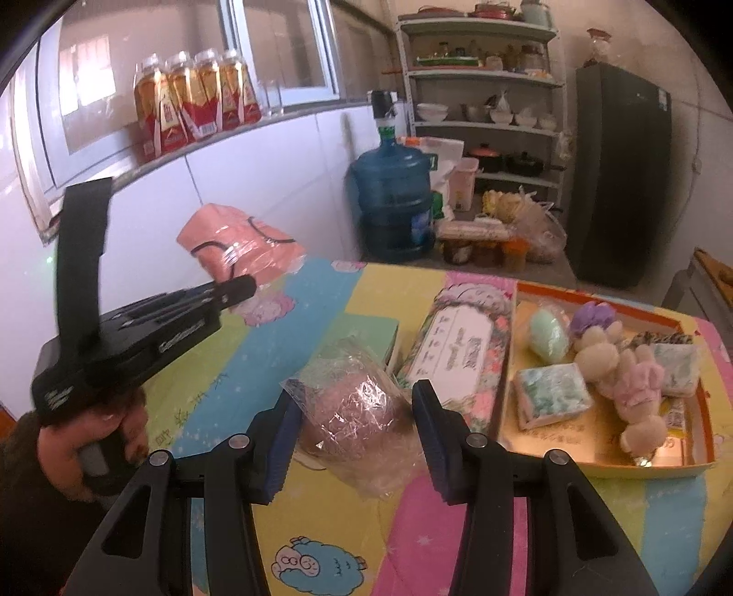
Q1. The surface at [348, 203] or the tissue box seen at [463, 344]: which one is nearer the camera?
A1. tissue box seen at [463, 344]

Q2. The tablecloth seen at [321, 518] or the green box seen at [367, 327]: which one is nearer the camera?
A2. tablecloth

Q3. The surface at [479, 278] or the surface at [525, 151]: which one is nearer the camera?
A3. surface at [479, 278]

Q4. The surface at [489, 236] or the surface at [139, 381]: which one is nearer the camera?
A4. surface at [139, 381]

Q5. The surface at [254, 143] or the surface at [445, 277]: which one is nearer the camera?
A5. surface at [445, 277]

